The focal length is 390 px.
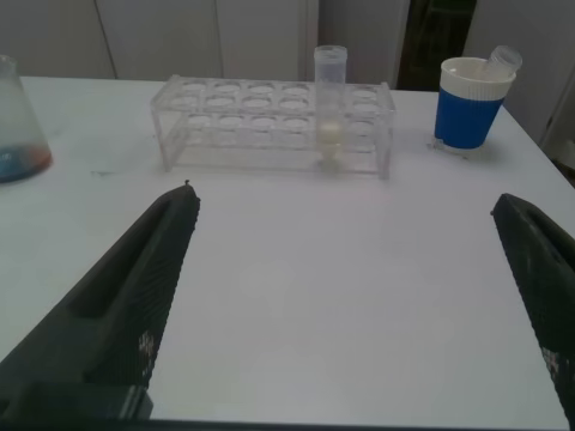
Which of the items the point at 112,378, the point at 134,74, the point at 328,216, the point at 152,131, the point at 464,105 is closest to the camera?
the point at 112,378

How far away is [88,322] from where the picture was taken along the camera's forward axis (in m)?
0.078

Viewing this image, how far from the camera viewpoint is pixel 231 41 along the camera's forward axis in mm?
1269

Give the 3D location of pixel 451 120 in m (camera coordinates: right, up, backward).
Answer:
(0.184, 0.107, -0.426)

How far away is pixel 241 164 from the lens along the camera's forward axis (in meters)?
0.424

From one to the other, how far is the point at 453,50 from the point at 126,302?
2.731m

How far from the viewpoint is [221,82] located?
0.436 metres

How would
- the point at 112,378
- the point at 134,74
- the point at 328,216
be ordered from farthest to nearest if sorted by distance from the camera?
the point at 134,74 → the point at 328,216 → the point at 112,378

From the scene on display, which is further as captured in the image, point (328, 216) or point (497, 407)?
point (328, 216)

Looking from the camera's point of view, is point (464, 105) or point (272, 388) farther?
point (464, 105)

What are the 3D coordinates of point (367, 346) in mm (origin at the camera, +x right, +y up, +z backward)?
(54, -88, -256)

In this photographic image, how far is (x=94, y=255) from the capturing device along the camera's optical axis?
1.072ft

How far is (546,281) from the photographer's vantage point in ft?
0.293

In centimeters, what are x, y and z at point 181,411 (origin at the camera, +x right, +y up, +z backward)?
(-6.2, -11.4, -22.9)

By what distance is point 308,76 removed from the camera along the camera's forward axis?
43.88 inches

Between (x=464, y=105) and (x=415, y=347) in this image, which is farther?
(x=464, y=105)

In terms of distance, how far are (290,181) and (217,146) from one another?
8.6 cm

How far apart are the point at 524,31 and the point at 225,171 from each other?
140.1 centimetres

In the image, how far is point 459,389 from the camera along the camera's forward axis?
0.757 ft

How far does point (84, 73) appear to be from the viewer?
138.9cm

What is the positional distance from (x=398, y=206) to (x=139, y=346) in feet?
1.048

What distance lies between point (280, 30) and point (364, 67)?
0.301 meters

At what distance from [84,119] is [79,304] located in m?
0.508
